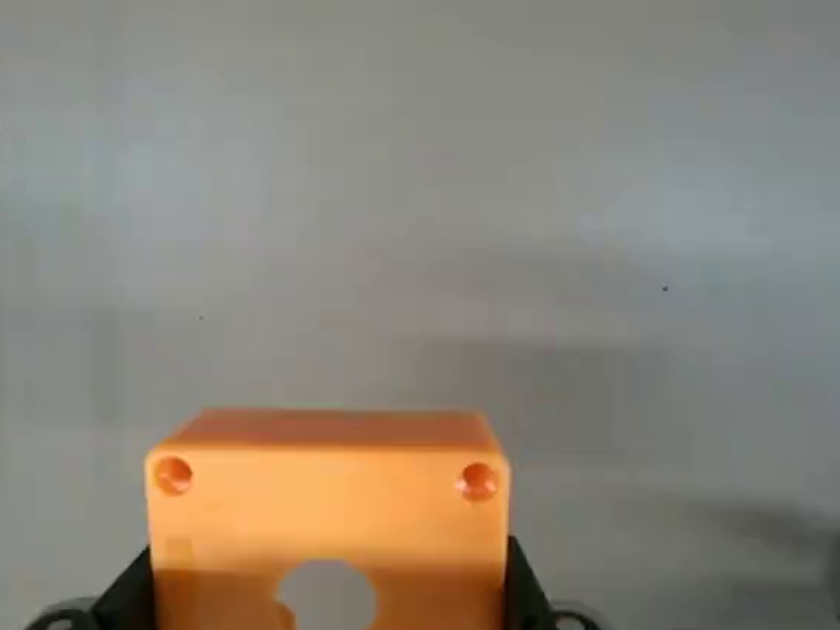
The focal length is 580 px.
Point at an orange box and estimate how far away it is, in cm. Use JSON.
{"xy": [256, 491], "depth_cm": 11.9}
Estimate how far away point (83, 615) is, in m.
0.10
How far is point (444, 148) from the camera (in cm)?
34.9
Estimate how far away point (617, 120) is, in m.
0.34
